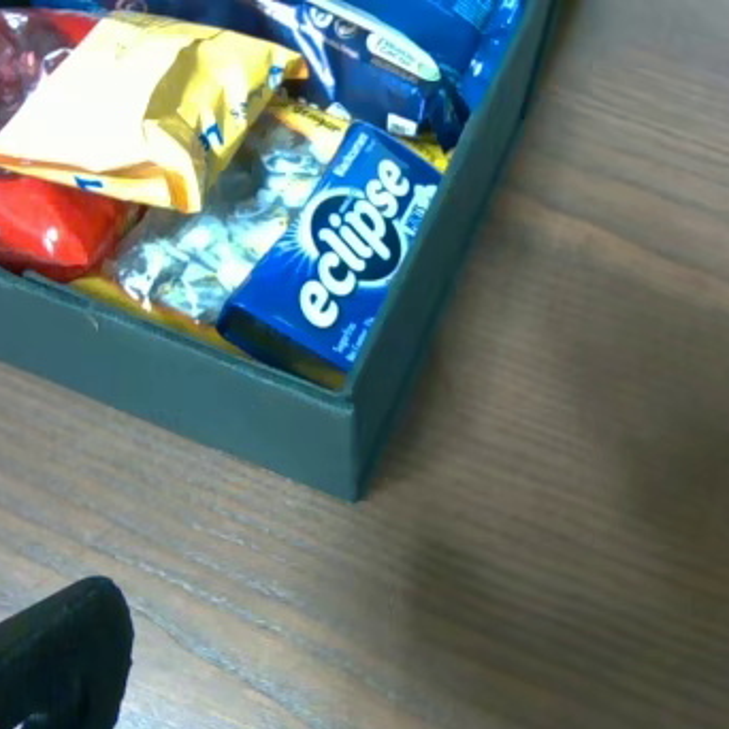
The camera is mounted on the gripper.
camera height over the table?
The camera is at 21.2 cm.
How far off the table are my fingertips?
I'd estimate 11.2 cm.
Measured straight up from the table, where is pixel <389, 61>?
It's 6.3 cm up.
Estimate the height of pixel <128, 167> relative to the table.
Its height is 6.7 cm.
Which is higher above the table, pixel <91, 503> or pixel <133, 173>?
Pixel <133, 173> is higher.
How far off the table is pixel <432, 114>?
Its height is 5.5 cm.
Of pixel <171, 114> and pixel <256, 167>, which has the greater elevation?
Pixel <171, 114> is higher.
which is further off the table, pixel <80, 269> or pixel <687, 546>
It's pixel <80, 269>.
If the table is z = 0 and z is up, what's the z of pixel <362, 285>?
It's 5.8 cm up.
